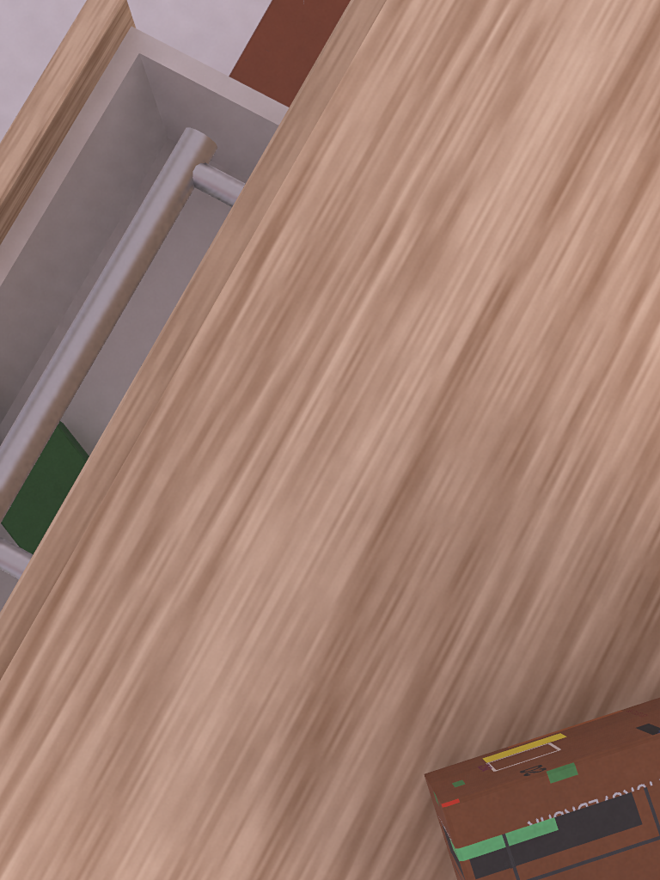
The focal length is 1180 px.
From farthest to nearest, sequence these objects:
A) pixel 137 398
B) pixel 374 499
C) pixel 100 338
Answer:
pixel 100 338 → pixel 137 398 → pixel 374 499

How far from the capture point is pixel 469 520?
262 millimetres

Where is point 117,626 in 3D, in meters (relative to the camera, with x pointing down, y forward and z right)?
(0.041, 0.259, -0.047)

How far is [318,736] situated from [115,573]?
0.187ft

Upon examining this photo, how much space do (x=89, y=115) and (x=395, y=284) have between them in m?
0.221

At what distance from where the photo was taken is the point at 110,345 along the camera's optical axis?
51.6 centimetres

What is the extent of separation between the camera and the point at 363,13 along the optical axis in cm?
29.8

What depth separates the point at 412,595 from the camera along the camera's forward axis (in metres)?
0.260

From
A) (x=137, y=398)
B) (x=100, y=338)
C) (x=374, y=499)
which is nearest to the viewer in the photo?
(x=374, y=499)

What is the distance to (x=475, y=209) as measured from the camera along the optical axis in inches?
10.71

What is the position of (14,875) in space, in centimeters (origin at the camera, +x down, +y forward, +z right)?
(9.3, 25.2, -6.8)

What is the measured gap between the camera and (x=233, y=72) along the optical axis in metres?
0.946

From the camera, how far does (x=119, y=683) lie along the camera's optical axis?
257 mm

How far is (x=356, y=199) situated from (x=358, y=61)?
0.111 ft

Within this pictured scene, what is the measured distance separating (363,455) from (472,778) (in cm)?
7.4

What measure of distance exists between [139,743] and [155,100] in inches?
12.38

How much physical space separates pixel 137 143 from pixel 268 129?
0.072m

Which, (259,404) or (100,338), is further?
(100,338)

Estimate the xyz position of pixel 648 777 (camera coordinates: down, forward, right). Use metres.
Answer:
(0.062, 0.217, 0.059)

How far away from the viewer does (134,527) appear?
0.859 ft

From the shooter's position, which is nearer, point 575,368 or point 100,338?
point 575,368

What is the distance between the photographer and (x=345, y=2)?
3.131ft
